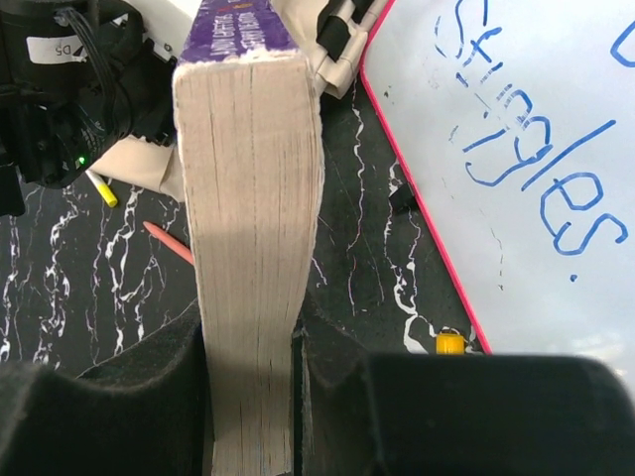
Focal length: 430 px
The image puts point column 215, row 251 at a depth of 8.3 centimeters.
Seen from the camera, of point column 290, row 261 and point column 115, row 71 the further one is point column 115, row 71.
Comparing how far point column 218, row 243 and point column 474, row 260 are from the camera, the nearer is point column 218, row 243.
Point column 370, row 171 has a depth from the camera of 40.4 centimeters.
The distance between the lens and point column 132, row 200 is 50.4 centimeters.
